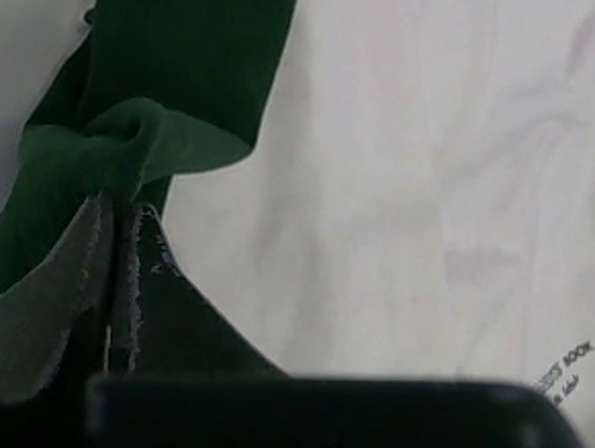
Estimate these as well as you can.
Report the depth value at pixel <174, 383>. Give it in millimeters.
34 mm
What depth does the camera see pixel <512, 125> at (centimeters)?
43.2 cm
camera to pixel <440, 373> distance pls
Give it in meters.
0.428 m
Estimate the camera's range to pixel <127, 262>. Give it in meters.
0.112 m
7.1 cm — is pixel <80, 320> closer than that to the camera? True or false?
false
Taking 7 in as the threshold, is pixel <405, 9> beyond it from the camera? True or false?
true
